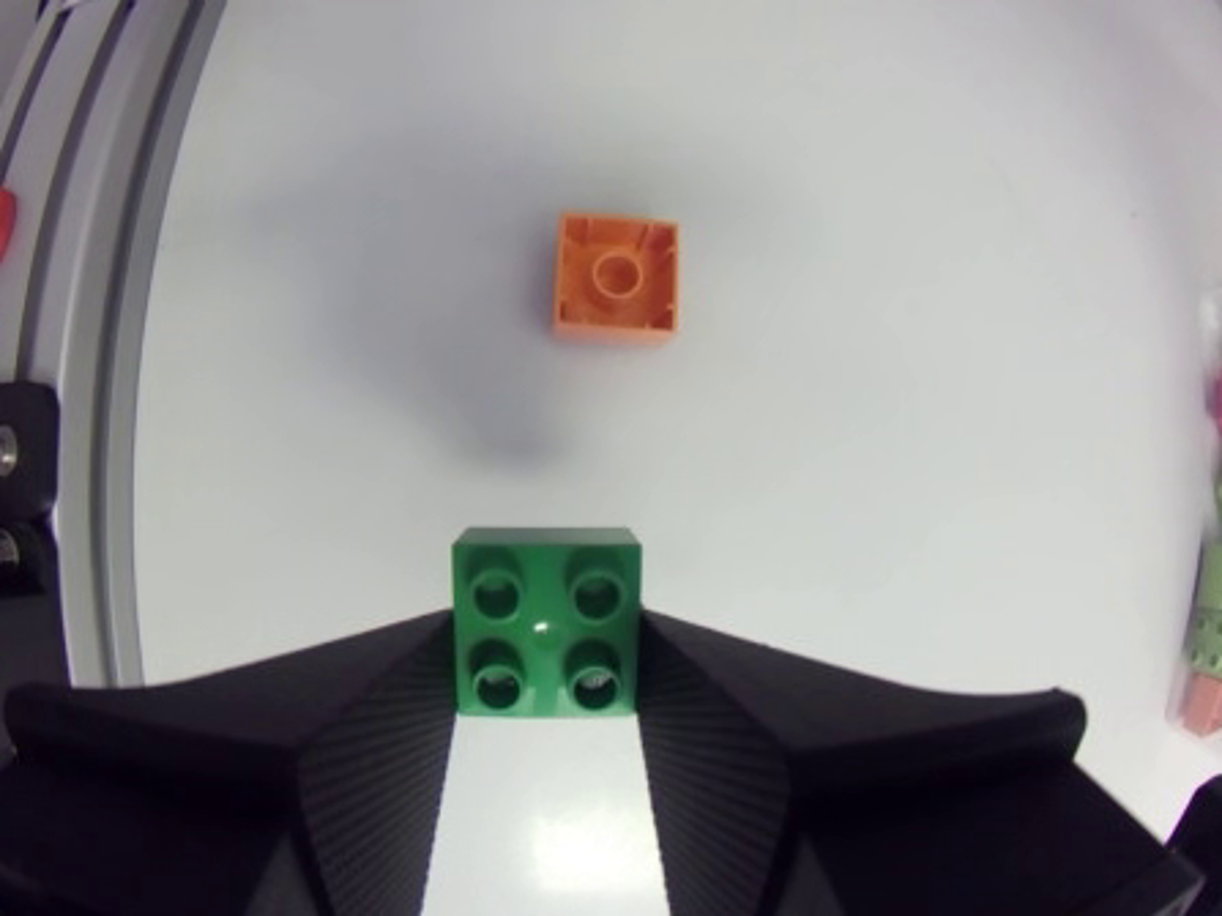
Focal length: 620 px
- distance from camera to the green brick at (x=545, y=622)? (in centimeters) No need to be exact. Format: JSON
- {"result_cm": 10}
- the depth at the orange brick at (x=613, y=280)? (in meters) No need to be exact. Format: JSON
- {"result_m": 0.16}
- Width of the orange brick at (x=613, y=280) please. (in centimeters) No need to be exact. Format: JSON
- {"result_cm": 3}
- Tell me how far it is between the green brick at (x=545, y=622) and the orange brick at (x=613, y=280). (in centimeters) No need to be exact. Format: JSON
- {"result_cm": 10}
